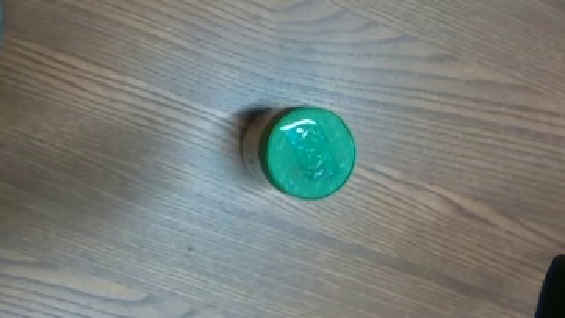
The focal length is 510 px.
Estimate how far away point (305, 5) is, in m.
0.445
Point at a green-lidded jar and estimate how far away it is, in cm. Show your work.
Position in the image: (301, 152)
Opposite edges: (299, 107), (299, 198)
Span in the image = 198 - 107 = 91 px
Real span ≈ 6.3 cm
Depth = focal length * real span / span in the image = 510 * 6.3 / 91 = 35.3 cm
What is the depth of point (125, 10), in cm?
42.1
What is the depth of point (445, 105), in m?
0.463
